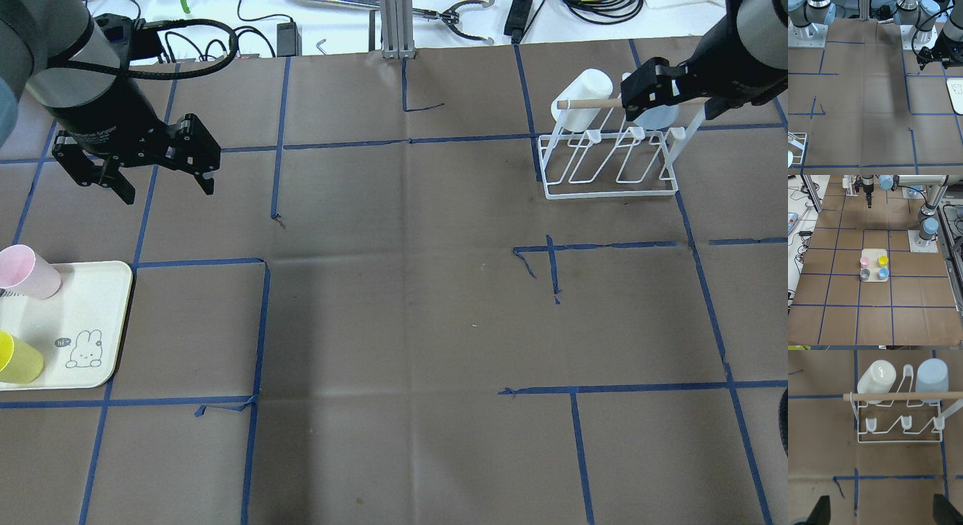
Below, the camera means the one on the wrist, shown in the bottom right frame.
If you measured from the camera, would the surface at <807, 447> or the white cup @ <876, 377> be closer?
The white cup @ <876, 377> is nearer the lens.

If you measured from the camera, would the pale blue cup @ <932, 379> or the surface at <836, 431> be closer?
The pale blue cup @ <932, 379> is nearer the lens.

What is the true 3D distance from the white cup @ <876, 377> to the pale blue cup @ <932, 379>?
0.114 m

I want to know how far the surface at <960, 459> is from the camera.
About 0.470 m.

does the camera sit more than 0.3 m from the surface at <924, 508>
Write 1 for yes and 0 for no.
1

